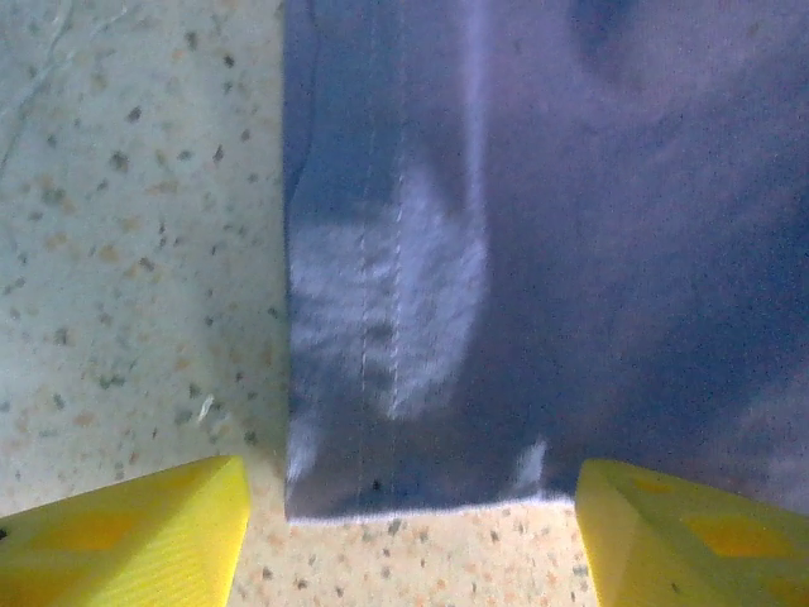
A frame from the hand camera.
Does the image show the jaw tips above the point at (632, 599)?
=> Yes.
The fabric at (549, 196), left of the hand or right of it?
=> Right.
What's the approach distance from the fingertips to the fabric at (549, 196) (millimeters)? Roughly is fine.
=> Around 29 mm.
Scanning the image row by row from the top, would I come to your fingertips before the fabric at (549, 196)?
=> No.
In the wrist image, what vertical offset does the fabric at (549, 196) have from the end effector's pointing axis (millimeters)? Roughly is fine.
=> Up by 47 mm.
